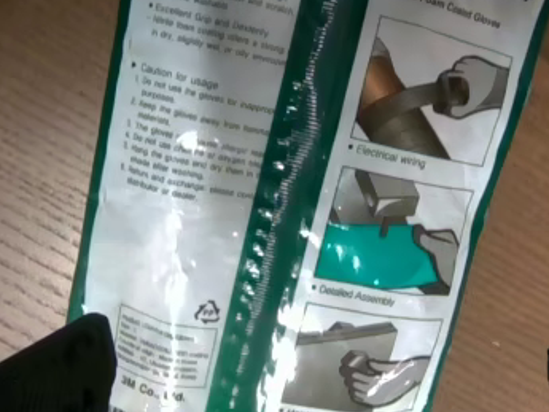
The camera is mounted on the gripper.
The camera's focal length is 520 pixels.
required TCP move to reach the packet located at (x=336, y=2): right by 0.00 m, up by 0.05 m, forward by 0.09 m
